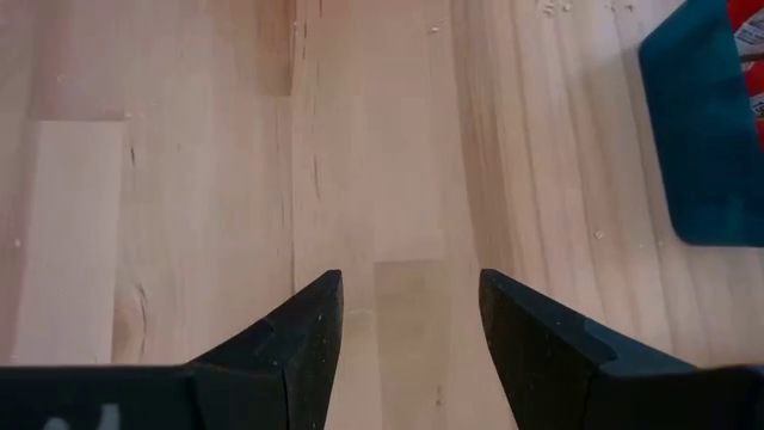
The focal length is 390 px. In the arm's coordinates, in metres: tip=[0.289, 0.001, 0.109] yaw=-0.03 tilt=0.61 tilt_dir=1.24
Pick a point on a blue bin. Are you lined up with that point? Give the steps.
Blue bin: at (704, 133)
Going straight down, the gripper lands at: (355, 293)
Gap right in the picture: about 0.227 m
Gap up in the picture: about 0.105 m
Picture right, in the arm's axes = (cos(yaw), sin(yaw)) = (cos(-0.03), sin(-0.03)) = (1.000, -0.030)
Picture up, in the arm's axes = (-sin(yaw), cos(yaw)) = (0.030, 1.000)
Move = gap right * picture right + gap up * picture up = 0.227 * (1.000, -0.030) + 0.105 * (0.030, 1.000) = (0.230, 0.098) m
Target = tip + move = (0.289, 0.001) + (0.230, 0.098) = (0.519, 0.099) m
Length of the move = sqrt(0.230^2 + 0.098^2) = 0.250 m
Lined up (within 0.02 m)? 0.250 >= 0.02, so no
